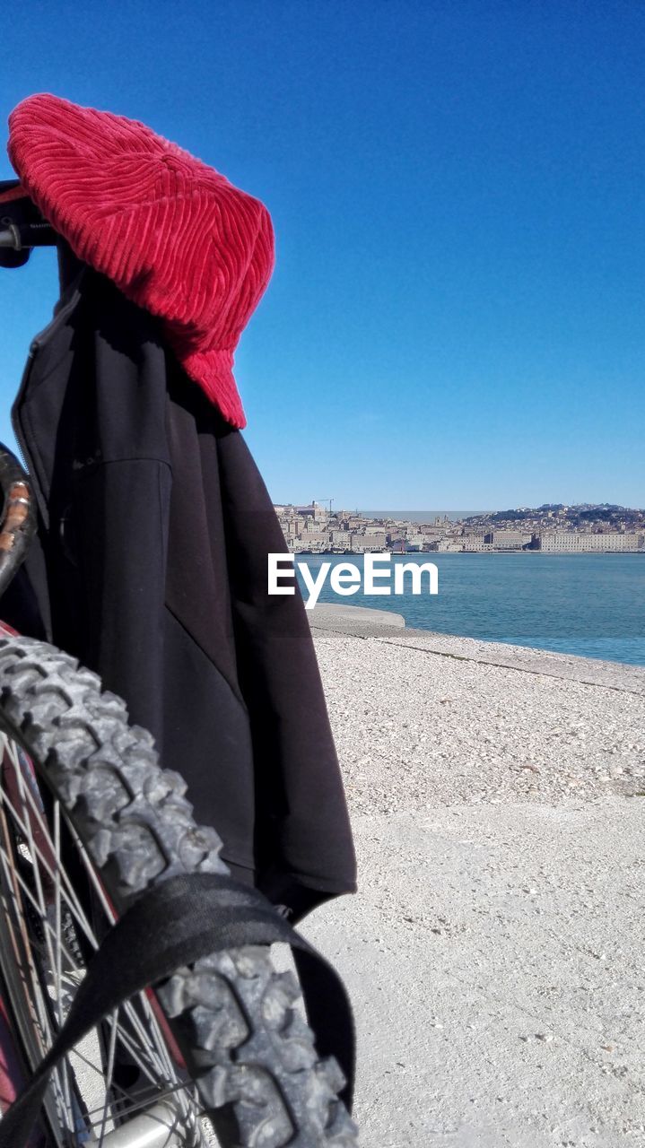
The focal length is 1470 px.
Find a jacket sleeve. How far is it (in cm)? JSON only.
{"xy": [282, 708], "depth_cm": 118.1}
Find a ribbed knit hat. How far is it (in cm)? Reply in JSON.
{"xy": [151, 228], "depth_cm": 110.2}
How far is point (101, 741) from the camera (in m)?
0.891
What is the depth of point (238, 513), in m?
1.203
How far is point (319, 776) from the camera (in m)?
1.178
